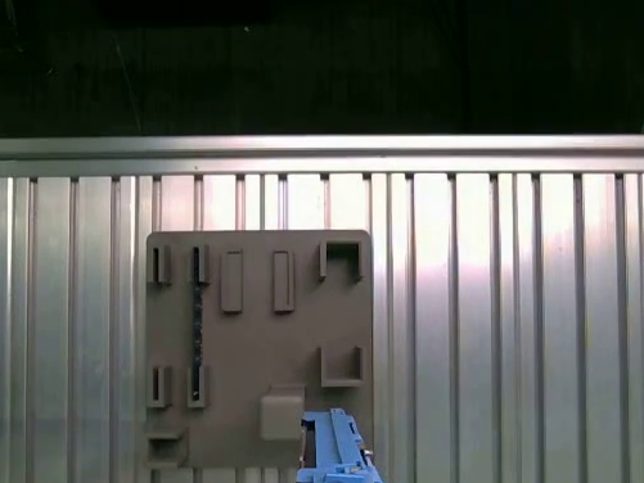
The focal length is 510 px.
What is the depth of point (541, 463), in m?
0.47
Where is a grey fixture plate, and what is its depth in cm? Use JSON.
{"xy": [260, 347], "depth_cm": 46.2}
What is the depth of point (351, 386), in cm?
42.7
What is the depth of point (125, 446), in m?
0.47
